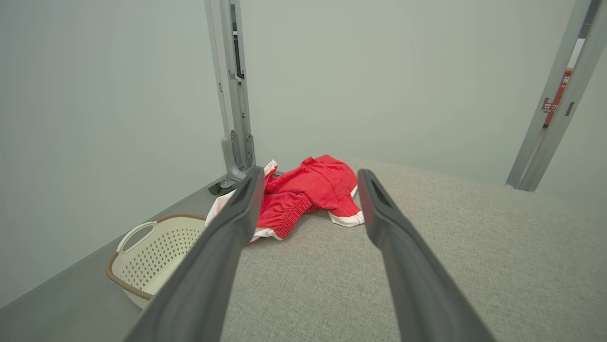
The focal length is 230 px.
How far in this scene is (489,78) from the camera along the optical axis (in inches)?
23.98

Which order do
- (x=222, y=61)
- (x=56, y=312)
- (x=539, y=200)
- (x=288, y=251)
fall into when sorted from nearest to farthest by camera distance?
(x=288, y=251) < (x=539, y=200) < (x=56, y=312) < (x=222, y=61)

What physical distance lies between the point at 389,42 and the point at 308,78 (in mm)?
285

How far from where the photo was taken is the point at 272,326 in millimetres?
224

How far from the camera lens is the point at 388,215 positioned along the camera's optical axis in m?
0.079

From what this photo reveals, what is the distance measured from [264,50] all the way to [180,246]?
74.4cm

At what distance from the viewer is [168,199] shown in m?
0.808

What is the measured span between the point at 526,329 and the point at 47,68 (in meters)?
0.895

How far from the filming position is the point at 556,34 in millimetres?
512

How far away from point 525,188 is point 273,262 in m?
0.797

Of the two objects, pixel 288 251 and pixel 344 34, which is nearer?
pixel 288 251

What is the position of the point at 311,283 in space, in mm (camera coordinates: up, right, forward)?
(-134, 10, 258)

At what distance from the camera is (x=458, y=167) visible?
2.396ft

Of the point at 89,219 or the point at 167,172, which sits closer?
the point at 89,219

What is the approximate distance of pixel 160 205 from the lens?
78.9cm

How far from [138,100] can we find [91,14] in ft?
0.732

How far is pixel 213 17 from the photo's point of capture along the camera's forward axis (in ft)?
2.600

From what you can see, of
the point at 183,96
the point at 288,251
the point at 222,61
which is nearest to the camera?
the point at 288,251

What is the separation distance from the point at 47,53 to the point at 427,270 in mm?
764

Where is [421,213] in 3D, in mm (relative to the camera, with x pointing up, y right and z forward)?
(-76, 180, 352)

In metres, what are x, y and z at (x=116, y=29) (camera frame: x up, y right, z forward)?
(0.342, -0.476, 0.567)

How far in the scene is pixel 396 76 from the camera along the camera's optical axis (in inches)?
27.90

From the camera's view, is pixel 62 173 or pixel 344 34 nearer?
pixel 62 173
